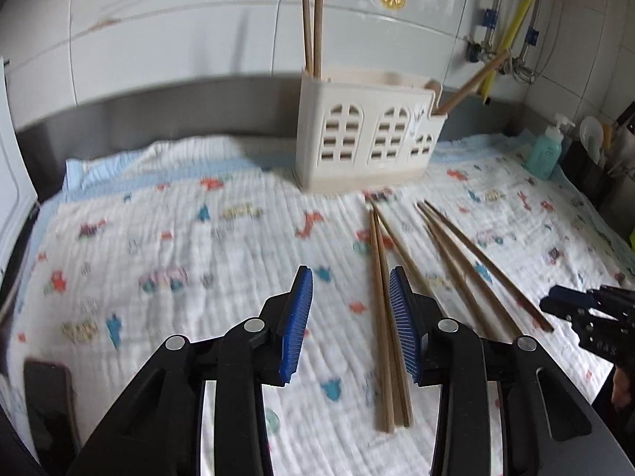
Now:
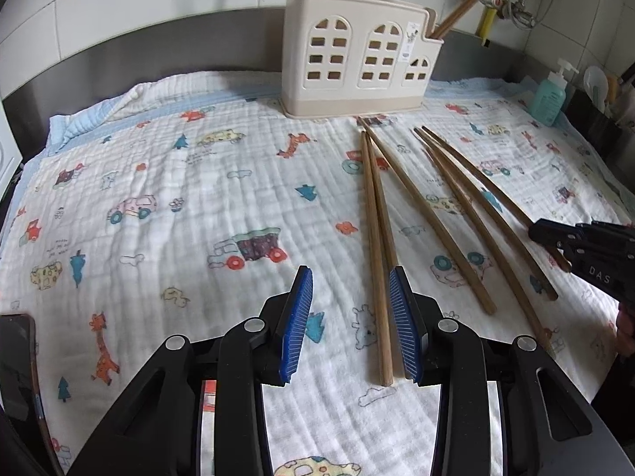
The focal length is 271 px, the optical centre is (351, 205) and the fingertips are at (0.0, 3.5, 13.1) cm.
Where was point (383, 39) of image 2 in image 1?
[392, 121]
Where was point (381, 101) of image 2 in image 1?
[387, 175]
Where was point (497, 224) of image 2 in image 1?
[487, 297]
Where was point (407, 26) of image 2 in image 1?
[414, 108]
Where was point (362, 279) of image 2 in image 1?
[371, 351]
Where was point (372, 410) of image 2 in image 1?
[378, 450]
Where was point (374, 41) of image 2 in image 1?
[383, 123]
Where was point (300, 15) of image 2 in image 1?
[316, 101]
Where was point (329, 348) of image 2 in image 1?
[345, 405]
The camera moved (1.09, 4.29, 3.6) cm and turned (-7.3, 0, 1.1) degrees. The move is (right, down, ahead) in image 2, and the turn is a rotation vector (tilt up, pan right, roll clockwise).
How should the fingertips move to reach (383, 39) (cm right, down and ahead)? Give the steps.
Same point in image 1: (392, 121)
Lens distortion: too large to triangulate
Depth ≈ 24.9 cm
Right of the camera ≈ 3.5 cm
Down from the camera ≈ -17.8 cm
From the fingertips = (right, down, depth) - fingertips = (3.5, -17.8, 24.9) - (0.0, 3.5, 13.1) = (3.5, -21.3, 11.8) cm
Between the fingers? no
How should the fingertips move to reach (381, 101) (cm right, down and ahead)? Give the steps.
Same point in image 1: (387, 175)
Lens distortion: too large to triangulate
Depth ≈ 31.4 cm
Right of the camera ≈ 3.7 cm
Down from the camera ≈ -12.8 cm
From the fingertips = (right, down, depth) - fingertips = (3.7, -12.8, 31.4) - (0.0, 3.5, 13.1) = (3.7, -16.3, 18.3) cm
Between the fingers? no
